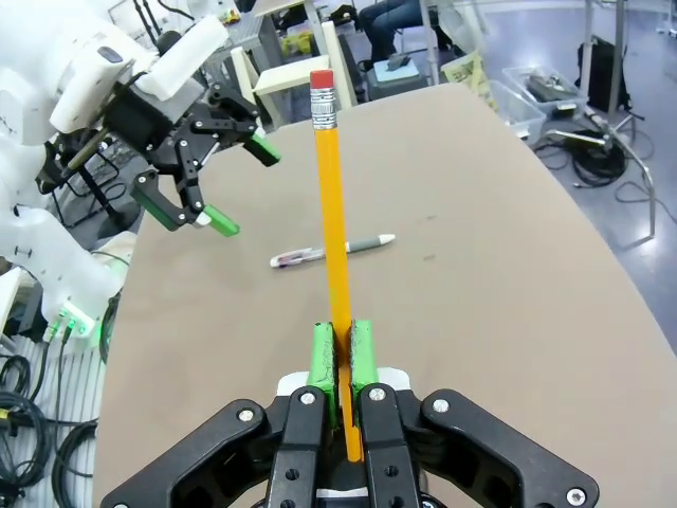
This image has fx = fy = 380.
camera-to-spot at [290, 70] distance (inches):
55
distant one of the spot at [543, 404], the spot at [238, 156]:
spot at [238, 156]
closer: the spot at [670, 307] or the spot at [419, 72]:
spot at [670, 307]
camera-to-spot at [52, 236] distance (inches):
21
sensor-to-spot at [55, 329] distance (inches):
23
the spot at [670, 307] to the spot at [55, 329] straight line (inches):
71
